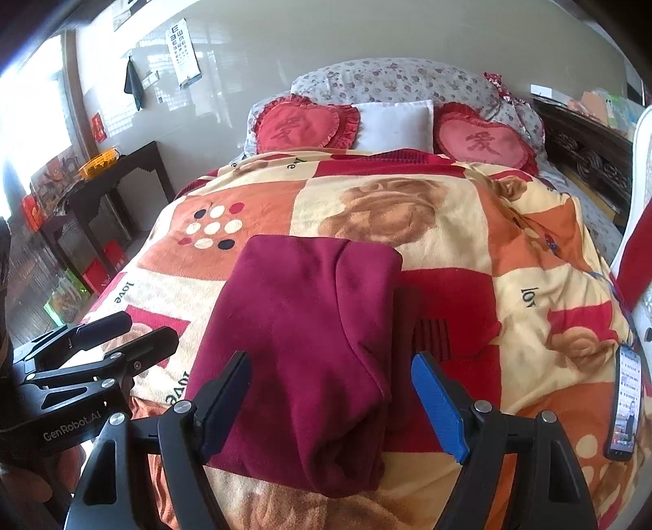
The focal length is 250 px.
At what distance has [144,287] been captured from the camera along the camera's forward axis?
36.9 centimetres

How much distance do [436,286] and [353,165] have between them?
33.2 cm

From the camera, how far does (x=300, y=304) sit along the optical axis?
0.722ft

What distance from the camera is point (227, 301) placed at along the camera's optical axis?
234 mm

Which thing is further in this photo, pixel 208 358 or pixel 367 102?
pixel 367 102

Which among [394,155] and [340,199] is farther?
[394,155]

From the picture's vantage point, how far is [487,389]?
0.197 meters

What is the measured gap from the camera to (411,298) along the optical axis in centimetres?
23.9

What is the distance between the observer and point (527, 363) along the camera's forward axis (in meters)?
0.197

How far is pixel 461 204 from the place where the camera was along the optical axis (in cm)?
34.8

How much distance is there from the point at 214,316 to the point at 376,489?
0.209 meters

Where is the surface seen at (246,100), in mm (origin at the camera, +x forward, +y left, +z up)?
(1101, 473, 1095)

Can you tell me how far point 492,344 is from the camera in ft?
0.748

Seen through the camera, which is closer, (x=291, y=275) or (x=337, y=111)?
(x=291, y=275)

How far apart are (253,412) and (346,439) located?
67 millimetres

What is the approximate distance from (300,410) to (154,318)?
0.308m

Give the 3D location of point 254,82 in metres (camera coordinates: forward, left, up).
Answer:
(1.015, 0.415, 1.163)
